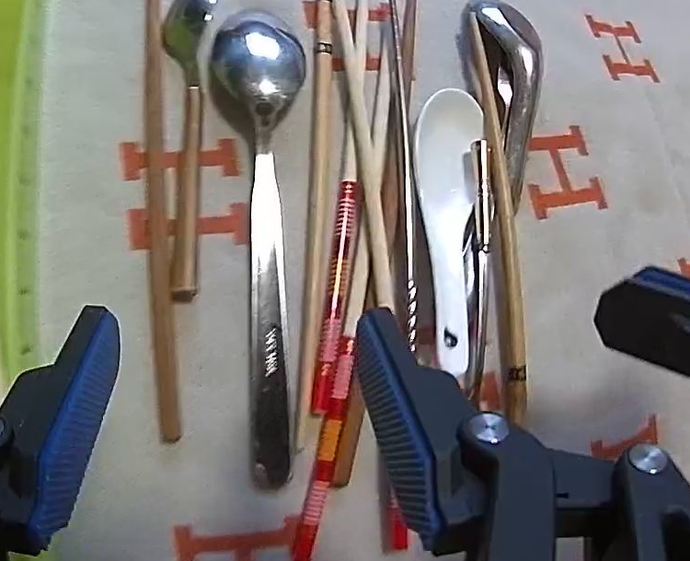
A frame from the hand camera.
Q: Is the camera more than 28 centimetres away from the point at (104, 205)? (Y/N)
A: N
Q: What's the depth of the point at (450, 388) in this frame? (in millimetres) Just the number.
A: 96
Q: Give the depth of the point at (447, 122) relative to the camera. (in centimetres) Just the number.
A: 23.9
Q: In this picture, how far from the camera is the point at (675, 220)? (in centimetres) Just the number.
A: 27.6
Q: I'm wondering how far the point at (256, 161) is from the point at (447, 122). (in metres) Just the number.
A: 0.086
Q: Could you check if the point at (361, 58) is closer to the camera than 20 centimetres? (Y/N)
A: N
